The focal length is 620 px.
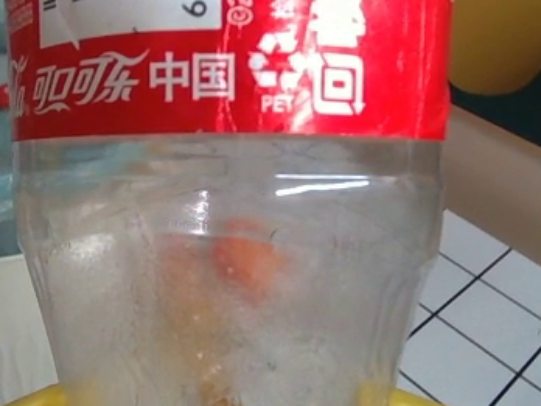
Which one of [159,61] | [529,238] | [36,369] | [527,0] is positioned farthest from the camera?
[529,238]

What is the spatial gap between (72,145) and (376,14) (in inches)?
1.46

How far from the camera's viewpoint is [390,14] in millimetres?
70

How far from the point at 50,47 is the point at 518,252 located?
2.740ft

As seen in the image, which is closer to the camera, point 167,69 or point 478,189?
point 167,69

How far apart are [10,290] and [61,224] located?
11.33 inches

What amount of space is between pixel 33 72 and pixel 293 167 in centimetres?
3.3

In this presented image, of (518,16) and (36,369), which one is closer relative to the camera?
(36,369)

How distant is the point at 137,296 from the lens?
0.067 m

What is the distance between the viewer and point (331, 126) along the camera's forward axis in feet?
0.222

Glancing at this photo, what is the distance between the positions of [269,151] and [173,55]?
0.57 inches

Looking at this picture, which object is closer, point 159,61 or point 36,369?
point 159,61

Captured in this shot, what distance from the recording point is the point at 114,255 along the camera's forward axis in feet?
0.223

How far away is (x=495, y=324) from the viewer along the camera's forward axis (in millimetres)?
708

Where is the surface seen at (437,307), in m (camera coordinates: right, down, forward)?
(0.186, 0.117, 0.713)

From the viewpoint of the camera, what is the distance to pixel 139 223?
0.067 m

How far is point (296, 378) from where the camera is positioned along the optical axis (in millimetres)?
68

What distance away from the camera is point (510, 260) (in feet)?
2.654

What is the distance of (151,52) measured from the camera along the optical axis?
6.4 centimetres

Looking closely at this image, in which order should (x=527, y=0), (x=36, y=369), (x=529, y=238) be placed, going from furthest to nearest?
(x=529, y=238) → (x=527, y=0) → (x=36, y=369)

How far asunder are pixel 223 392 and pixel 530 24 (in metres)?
0.833

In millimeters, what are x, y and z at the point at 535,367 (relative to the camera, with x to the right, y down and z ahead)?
(273, 171, 668)

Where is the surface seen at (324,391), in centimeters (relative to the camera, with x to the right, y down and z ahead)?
(0.6, 2.1, 7.0)
